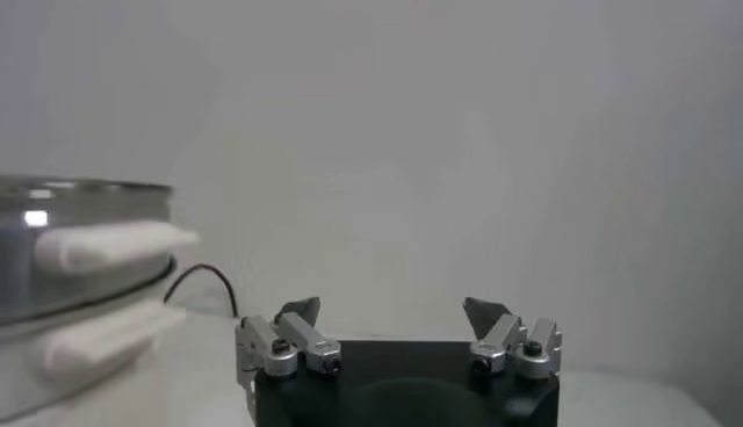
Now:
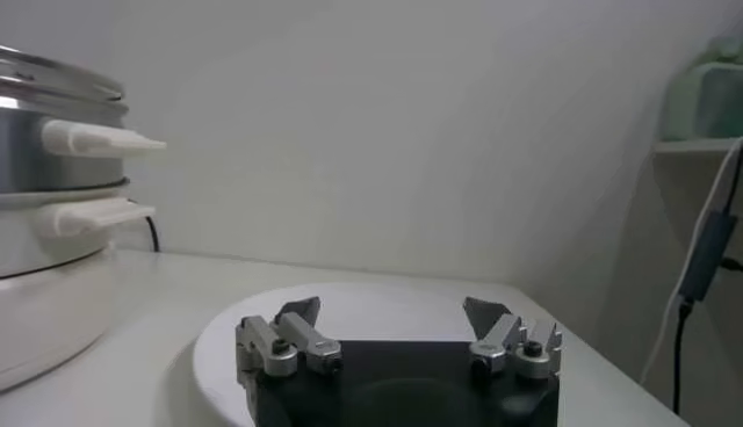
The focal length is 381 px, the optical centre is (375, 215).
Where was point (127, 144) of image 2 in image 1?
[134, 252]
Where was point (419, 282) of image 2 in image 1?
hidden
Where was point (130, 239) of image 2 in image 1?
[211, 302]
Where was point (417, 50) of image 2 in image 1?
[519, 77]
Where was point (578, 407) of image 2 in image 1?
out of view
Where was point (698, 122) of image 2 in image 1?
out of view
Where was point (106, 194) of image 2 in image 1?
[128, 301]
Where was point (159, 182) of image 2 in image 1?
[237, 243]
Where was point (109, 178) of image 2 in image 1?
[135, 279]
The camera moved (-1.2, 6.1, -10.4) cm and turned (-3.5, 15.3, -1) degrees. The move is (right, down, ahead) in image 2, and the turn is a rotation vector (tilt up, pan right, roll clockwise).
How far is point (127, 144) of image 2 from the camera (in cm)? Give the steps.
In image 1: (134, 252)
Lens distortion: small
Without the rotation = (134, 252) rotated by (3.5, -15.3, 1) degrees = (-41, 229)
Shift in x = -41 - 127 = -168 px
Pixels from centre = -41 - 375 = -416 px
Depth = (focal length · move right - pixels from centre · move ahead) / shift = (381 · (-1.2) - (-416) · (-10.4)) / (-168) = (-457.2 - 4326.4) / (-168) = -4783.6 / (-168) = 28.5 cm
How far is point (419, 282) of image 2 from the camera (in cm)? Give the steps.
In image 1: hidden, so can't triangulate
Estimated depth ≈ 66.1 cm
